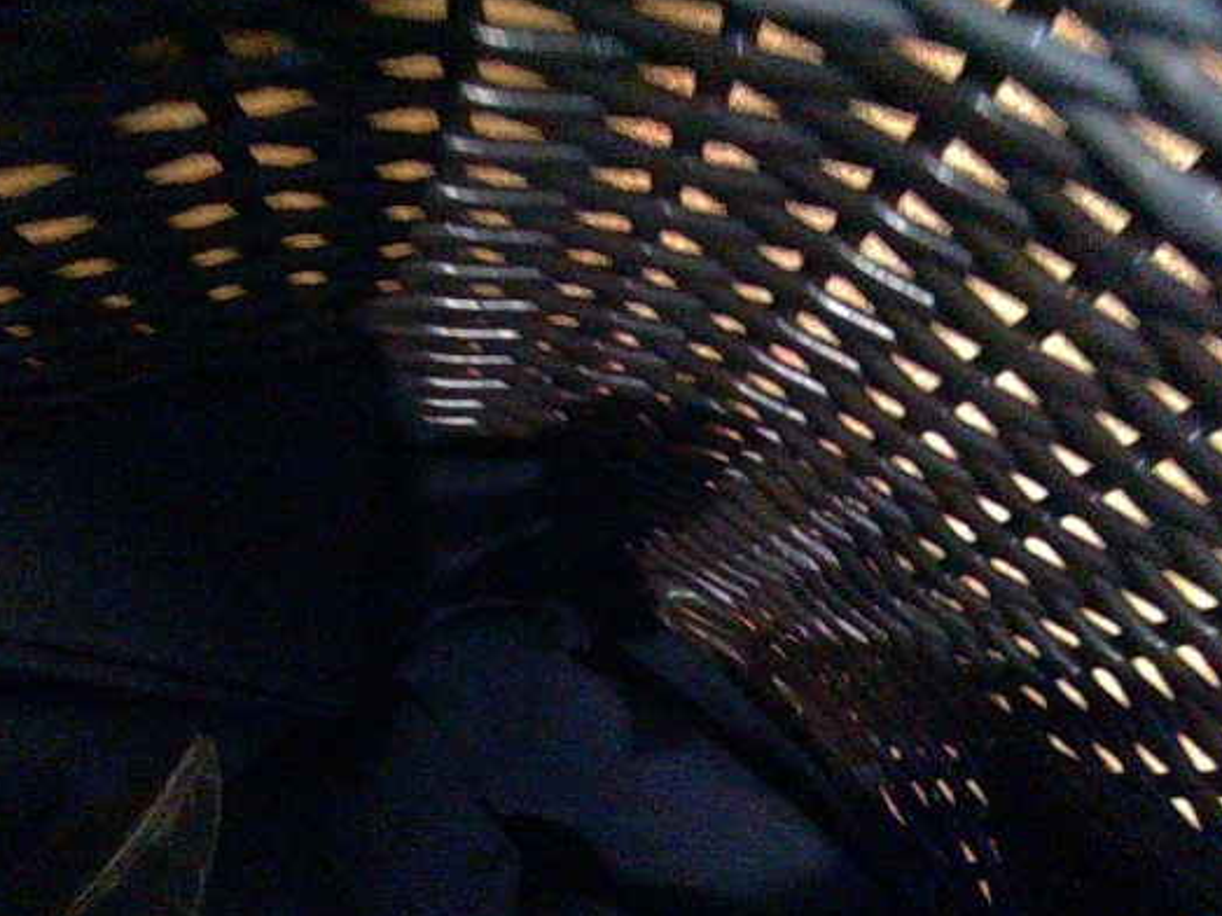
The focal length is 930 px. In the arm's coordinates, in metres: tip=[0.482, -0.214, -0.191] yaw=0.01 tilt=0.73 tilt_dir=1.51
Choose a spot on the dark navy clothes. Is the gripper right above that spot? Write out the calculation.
Dark navy clothes: at (529, 767)
Where the gripper would land: (514, 744)
Error right in the picture ≈ 0.003 m
Error up in the picture ≈ -0.004 m
Picture right, in the arm's axes = (cos(yaw), sin(yaw)) = (cos(0.01), sin(0.01)) = (1.000, 0.010)
Picture up, in the arm's axes = (-sin(yaw), cos(yaw)) = (-0.010, 1.000)
Move = error right × picture right + error up × picture up = 0.003 × (1.000, 0.010) + (-0.004) × (-0.010, 1.000) = (0.003, -0.004) m
Goal = tip + move = (0.482, -0.214) + (0.003, -0.004) = (0.485, -0.218) m
Distance to move = √(0.003² + (-0.004)²) = 0.005 m
Lined up (within 0.02 m)? 0.005 < 0.02, so yes
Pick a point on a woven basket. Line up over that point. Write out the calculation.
Woven basket: at (807, 276)
Where the gripper would land: (514, 744)
Error right in the picture ≈ 0.035 m
Error up in the picture ≈ 0.066 m
Picture right, in the arm's axes = (cos(yaw), sin(yaw)) = (cos(0.01), sin(0.01)) = (1.000, 0.010)
Picture up, in the arm's axes = (-sin(yaw), cos(yaw)) = (-0.010, 1.000)
Move = error right × picture right + error up × picture up = 0.035 × (1.000, 0.010) + 0.066 × (-0.010, 1.000) = (0.034, 0.066) m
Goal = tip + move = (0.482, -0.214) + (0.034, 0.066) = (0.516, -0.148) m
Distance to move = √(0.034² + 0.066²) = 0.074 m
Lined up before the move (within 0.02 m)? 0.074 ≥ 0.02, so no
